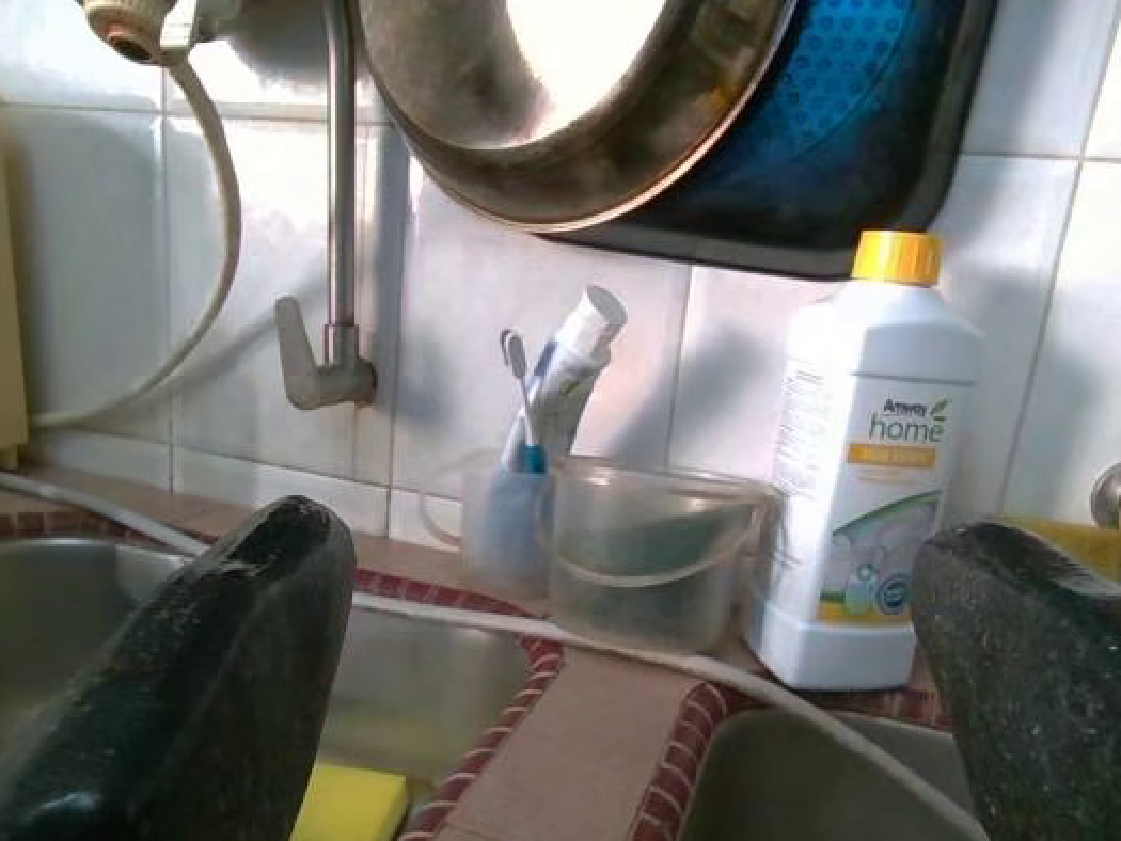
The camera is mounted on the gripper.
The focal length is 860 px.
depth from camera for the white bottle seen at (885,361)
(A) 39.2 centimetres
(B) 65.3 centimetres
A
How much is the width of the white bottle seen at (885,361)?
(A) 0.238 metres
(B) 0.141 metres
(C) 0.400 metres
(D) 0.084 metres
D
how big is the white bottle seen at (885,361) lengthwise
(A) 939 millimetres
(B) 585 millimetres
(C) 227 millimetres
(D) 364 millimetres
C
